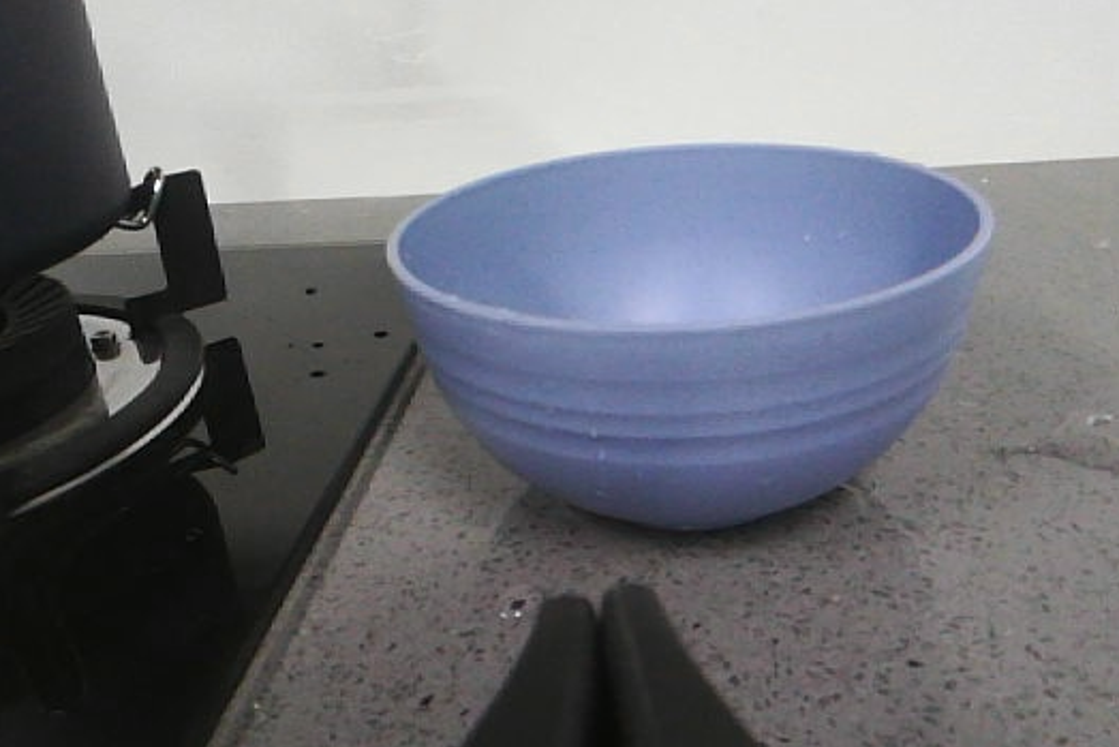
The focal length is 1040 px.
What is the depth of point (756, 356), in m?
0.20
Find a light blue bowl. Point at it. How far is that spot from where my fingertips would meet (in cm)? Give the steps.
Where the fingertips would meet: pixel (611, 666), depth ≈ 11.7 cm
Light blue bowl: pixel (690, 334), depth ≈ 20.2 cm
Ahead = object depth - fingertip depth = 20.2 - 11.7 = 8.5 cm
Right of the fingertips ≈ 1.6 cm
Down from the fingertips ≈ -4.1 cm
Total distance = sqrt(ahead^2 + right^2 + down^2) = sqrt(8.5^2 + 1.6^2 + (-4.1)^2) = 9.6 cm
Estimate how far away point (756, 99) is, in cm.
56.2
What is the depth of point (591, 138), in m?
0.57
